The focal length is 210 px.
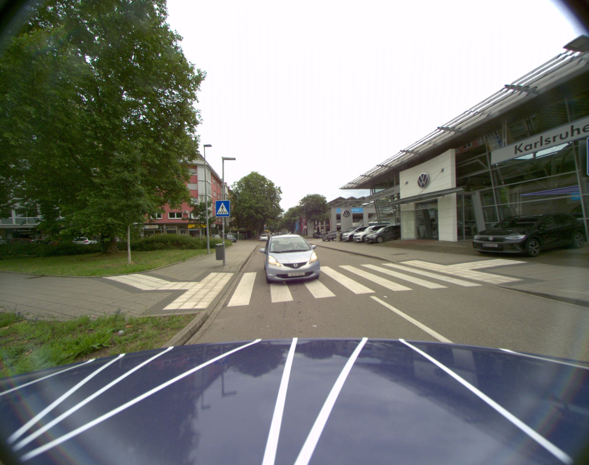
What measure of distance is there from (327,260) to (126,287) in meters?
8.93

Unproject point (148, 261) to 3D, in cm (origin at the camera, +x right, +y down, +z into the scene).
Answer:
(-869, 159, 1219)

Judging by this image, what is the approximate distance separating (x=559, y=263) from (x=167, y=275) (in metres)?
14.7

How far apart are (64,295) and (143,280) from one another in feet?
6.32

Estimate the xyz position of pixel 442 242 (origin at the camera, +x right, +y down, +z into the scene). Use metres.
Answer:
(10.37, 0.57, 14.61)

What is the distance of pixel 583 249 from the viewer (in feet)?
29.4

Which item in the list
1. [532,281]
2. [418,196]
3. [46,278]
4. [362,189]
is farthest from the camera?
[362,189]

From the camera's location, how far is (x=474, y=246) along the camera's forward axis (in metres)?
9.58

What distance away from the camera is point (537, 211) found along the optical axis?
86.1 feet

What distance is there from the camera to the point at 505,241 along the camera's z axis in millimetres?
8299

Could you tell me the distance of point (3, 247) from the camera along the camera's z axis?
16.1 meters

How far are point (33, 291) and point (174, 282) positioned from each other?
4101 millimetres

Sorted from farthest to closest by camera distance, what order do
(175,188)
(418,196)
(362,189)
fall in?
(362,189) → (175,188) → (418,196)

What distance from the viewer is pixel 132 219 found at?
10568 millimetres

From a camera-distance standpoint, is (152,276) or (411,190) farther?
(411,190)

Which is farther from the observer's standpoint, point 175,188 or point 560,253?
point 175,188

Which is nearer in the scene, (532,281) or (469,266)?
(532,281)

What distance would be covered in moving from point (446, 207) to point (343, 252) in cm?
758

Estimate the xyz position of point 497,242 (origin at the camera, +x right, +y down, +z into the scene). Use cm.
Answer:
(838, 33, 857)

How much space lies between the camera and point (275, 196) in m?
54.1

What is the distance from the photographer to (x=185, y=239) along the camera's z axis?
21144 mm

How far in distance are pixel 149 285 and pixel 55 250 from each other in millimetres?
17034

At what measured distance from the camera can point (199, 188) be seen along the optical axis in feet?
133
